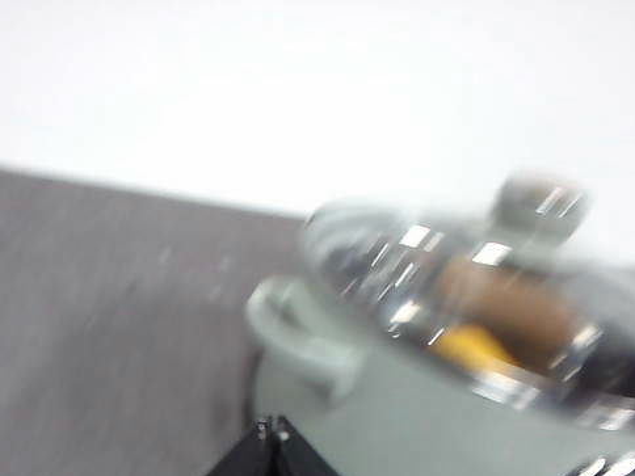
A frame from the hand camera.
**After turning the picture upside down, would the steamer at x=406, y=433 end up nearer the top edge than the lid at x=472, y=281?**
Yes.

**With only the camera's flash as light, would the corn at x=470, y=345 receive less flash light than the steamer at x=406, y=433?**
Yes.

